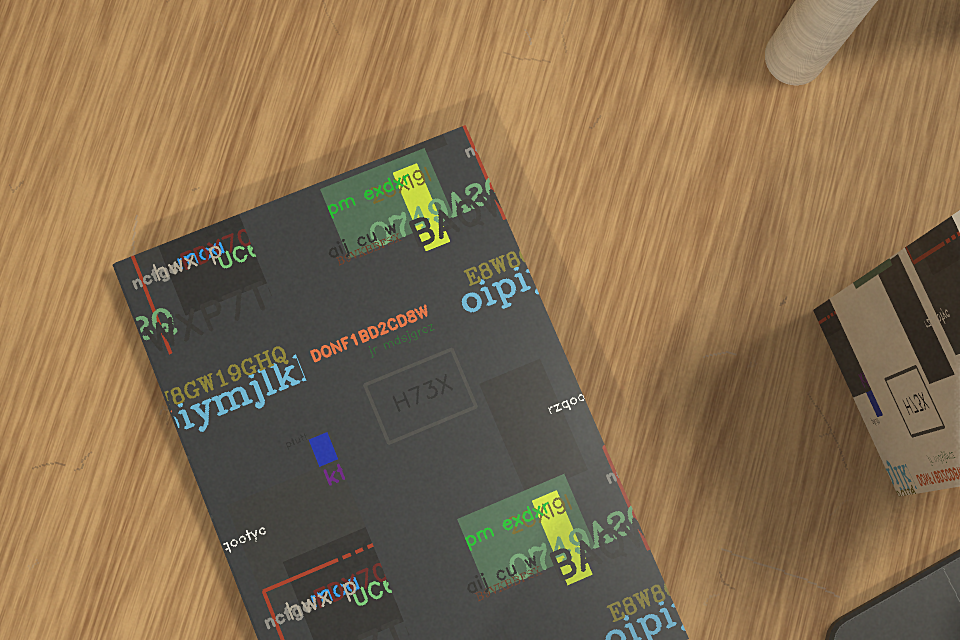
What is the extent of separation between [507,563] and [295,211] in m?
0.15

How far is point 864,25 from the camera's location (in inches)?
23.14

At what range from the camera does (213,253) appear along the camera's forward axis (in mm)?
546

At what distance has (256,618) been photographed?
0.52 metres

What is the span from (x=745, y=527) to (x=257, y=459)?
187 millimetres

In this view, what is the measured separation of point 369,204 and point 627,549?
163mm

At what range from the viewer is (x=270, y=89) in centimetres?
57.3

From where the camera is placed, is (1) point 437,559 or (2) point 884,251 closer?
(1) point 437,559

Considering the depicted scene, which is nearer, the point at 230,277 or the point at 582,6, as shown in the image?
the point at 230,277

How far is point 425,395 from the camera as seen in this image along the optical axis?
54.0cm

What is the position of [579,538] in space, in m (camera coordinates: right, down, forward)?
(0.037, 0.081, 0.533)

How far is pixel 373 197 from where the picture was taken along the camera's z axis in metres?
0.55

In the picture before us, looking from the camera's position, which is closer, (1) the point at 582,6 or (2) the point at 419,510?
(2) the point at 419,510

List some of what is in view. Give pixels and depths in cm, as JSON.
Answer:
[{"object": "book", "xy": [392, 417], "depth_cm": 53.8}]

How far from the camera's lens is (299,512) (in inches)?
20.88

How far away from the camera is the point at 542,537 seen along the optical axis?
0.53 m

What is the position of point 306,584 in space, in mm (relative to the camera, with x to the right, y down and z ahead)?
(-63, 97, 526)

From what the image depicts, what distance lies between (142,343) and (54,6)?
142 mm
